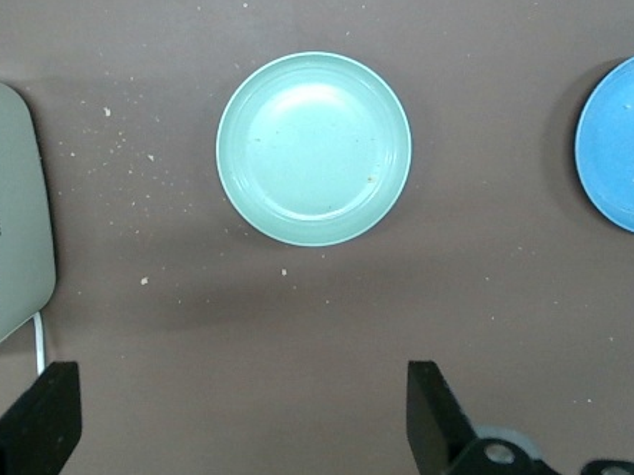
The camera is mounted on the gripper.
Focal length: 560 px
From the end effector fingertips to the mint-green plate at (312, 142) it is 427 millimetres.
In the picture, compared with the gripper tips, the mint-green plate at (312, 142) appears higher.
